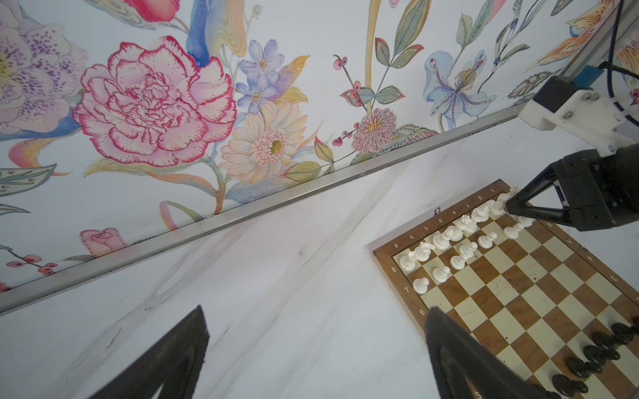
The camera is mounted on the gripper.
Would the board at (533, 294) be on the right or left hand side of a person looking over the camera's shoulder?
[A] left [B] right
B
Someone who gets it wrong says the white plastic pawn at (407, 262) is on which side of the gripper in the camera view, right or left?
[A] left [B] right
A
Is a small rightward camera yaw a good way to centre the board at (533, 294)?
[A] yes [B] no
A
